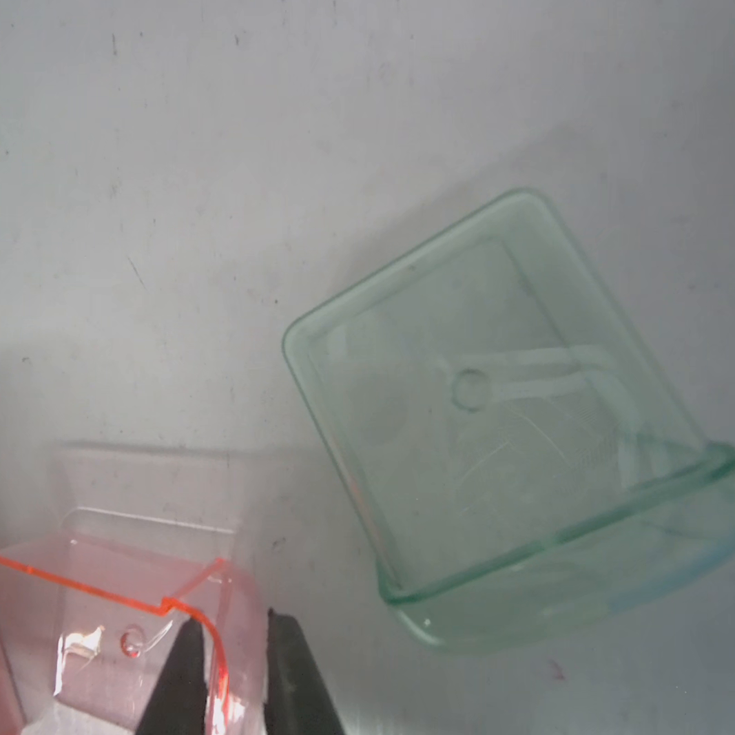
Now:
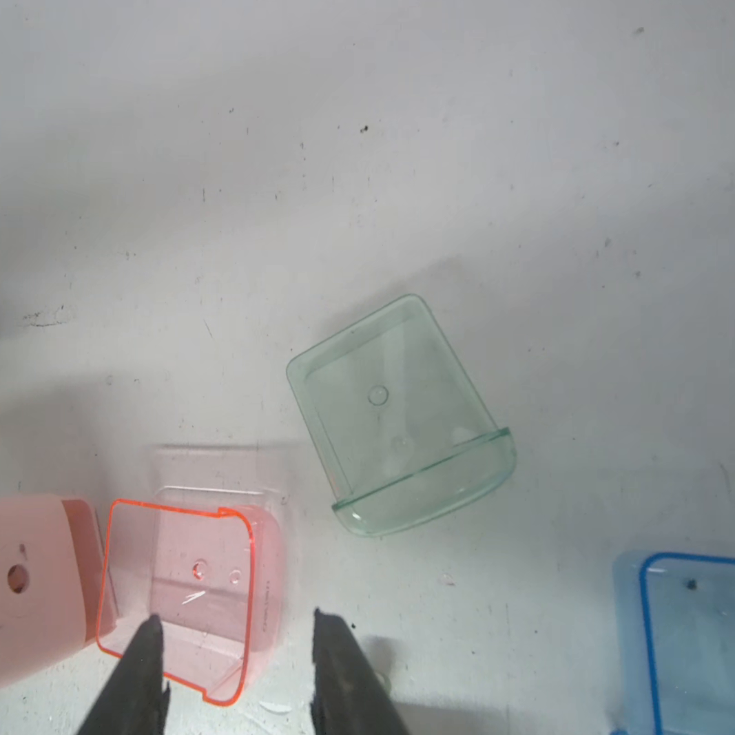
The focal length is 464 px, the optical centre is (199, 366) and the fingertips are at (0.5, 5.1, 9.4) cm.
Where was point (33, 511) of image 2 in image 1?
out of view
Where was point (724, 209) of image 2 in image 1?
out of view
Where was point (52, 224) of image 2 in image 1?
out of view
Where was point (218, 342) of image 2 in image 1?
[153, 292]
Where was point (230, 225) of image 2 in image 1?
[163, 97]
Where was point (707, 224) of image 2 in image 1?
out of view
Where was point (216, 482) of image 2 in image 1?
[164, 515]
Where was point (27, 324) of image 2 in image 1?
out of view
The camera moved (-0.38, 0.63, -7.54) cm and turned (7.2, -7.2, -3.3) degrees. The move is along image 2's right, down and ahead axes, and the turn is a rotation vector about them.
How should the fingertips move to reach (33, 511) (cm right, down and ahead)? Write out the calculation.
Same point in image 1: out of view, so can't triangulate
Depth: about 16.3 cm
Right of the camera: about -5.9 cm
Down from the camera: about 4.8 cm
Offset = (right, down, depth) - fingertips = (-5.9, 4.8, 16.3) - (0.5, 5.1, 9.4) = (-6.4, -0.3, 6.9) cm
Between the fingers? no
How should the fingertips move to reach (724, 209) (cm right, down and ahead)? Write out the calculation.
Same point in image 1: out of view, so can't triangulate
Depth: about 14.0 cm
Right of the camera: about 15.9 cm
Down from the camera: about -4.5 cm
Offset = (right, down, depth) - fingertips = (15.9, -4.5, 14.0) - (0.5, 5.1, 9.4) = (15.4, -9.6, 4.6) cm
Between the fingers? no
